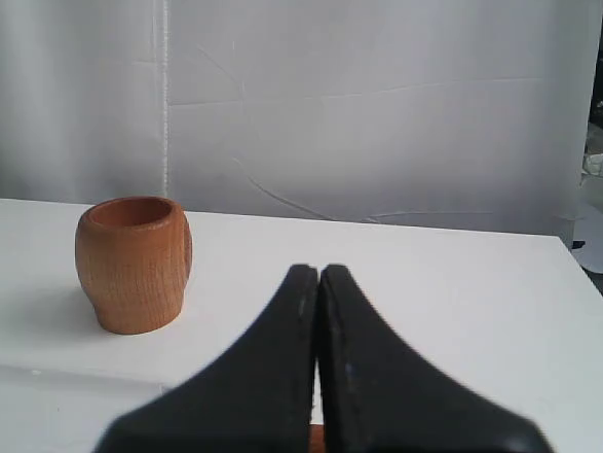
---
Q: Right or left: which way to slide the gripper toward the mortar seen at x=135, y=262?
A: Left.
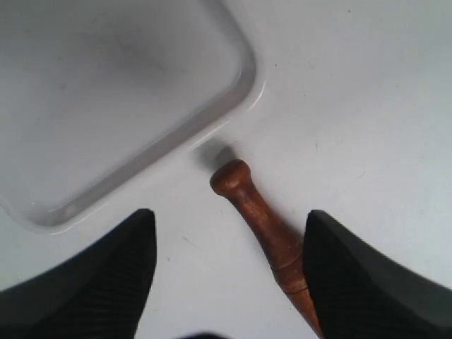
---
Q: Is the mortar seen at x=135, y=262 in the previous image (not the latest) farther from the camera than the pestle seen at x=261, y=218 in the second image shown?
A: Yes.
